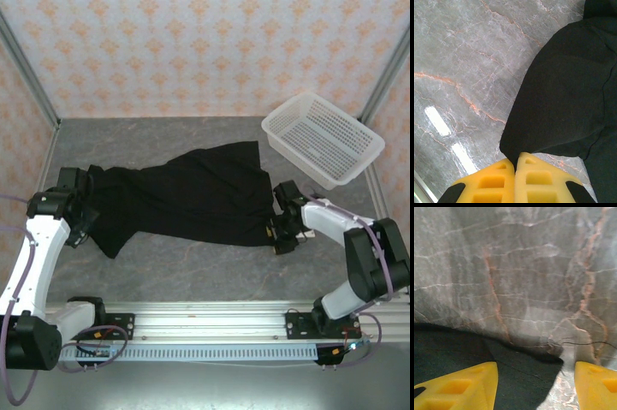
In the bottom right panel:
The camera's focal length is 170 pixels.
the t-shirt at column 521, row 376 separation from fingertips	0.014 metres
